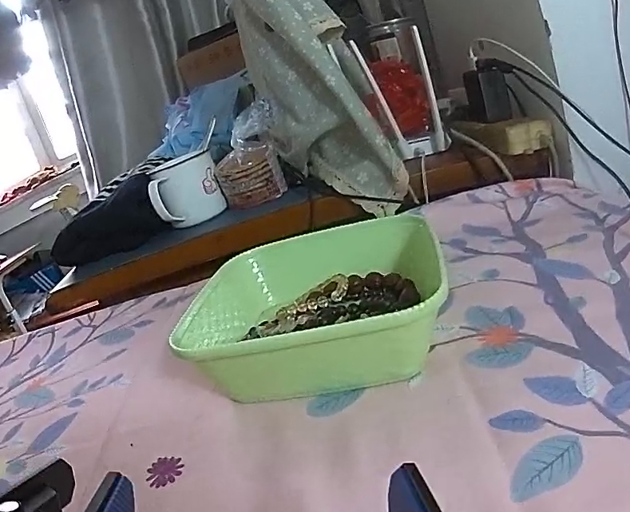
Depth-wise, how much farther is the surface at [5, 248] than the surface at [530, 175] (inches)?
Around 53.3 inches
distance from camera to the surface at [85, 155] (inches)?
Around 66.2 inches
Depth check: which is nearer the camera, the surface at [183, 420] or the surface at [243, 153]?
The surface at [183, 420]
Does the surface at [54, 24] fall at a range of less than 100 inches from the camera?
Yes
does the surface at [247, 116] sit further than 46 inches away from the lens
No
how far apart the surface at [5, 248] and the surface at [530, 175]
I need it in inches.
Around 83.8 inches
